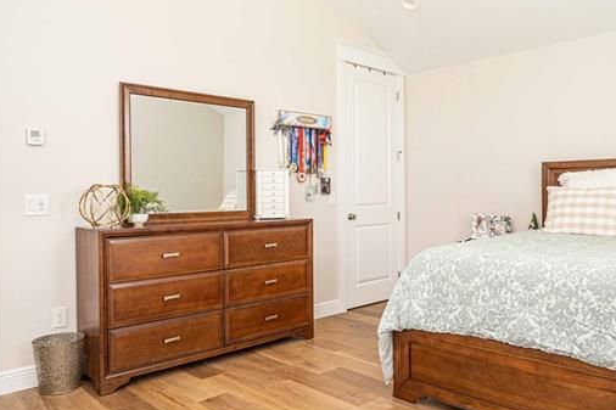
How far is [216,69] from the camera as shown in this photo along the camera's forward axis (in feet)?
13.3

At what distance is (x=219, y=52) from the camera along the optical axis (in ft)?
13.4

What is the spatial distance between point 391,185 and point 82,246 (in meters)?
2.96

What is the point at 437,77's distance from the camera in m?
5.21

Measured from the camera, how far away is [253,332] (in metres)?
3.75

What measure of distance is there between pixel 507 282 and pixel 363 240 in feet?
9.17

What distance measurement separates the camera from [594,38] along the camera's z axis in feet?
13.4

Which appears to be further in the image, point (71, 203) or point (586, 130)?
point (586, 130)

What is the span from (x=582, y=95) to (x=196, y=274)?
127 inches

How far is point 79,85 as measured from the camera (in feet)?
11.3

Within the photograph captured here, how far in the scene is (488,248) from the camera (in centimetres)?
265

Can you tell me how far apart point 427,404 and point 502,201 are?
8.08ft

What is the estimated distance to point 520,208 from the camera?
4550 mm

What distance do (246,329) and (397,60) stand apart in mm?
3031

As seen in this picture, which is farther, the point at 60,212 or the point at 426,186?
the point at 426,186

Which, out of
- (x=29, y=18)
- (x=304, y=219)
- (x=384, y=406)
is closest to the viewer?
(x=384, y=406)

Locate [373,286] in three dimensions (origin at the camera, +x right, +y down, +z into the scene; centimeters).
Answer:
(65, 78, 518)

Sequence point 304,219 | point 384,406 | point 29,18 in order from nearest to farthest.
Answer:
1. point 384,406
2. point 29,18
3. point 304,219

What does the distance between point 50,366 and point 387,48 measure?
380cm

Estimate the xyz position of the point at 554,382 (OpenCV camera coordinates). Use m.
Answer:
(1.03, 0.74, 2.18)

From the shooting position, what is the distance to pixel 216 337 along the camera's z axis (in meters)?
3.55

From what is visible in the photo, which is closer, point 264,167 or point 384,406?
point 384,406

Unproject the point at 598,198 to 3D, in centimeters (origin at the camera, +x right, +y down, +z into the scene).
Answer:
(194, -4, 345)
